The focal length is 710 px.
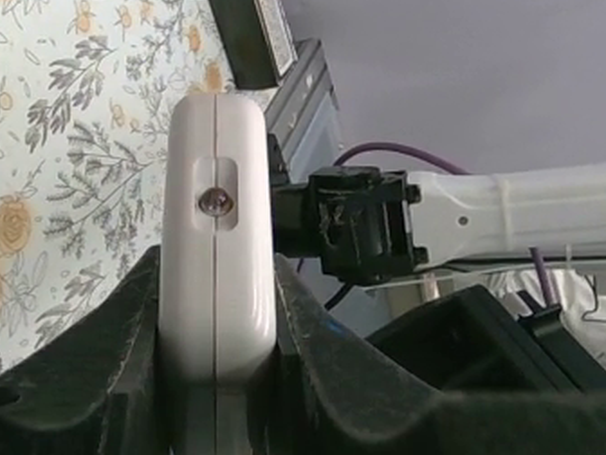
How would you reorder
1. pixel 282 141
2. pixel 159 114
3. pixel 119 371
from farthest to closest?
pixel 282 141 → pixel 159 114 → pixel 119 371

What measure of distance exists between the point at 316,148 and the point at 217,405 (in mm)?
697

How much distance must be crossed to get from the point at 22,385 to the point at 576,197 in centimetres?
46.8

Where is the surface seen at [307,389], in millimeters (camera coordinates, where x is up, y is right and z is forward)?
(-17, 0, 78)

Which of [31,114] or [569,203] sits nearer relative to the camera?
[31,114]

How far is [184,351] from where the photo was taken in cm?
9.6

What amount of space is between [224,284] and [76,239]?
324mm

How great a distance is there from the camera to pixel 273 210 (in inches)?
22.16

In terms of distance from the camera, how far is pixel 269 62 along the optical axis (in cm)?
59.1

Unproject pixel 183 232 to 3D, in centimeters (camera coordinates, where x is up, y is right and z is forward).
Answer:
(-0.1, -1.8, 10.3)

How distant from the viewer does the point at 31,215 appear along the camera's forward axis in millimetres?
365

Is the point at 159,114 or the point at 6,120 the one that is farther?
the point at 159,114

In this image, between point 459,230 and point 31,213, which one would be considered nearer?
point 31,213

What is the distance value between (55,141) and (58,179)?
0.071 ft

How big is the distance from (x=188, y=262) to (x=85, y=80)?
345 mm

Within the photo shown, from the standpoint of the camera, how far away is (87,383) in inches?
3.01

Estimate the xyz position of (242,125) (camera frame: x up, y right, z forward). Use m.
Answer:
(0.017, -0.010, 0.114)

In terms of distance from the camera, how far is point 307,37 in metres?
0.80

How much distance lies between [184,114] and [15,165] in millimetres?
273

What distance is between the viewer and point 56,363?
0.08 m

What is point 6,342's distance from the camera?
0.34 m

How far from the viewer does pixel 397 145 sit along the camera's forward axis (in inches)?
33.38

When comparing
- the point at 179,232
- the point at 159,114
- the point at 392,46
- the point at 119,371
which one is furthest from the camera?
the point at 392,46
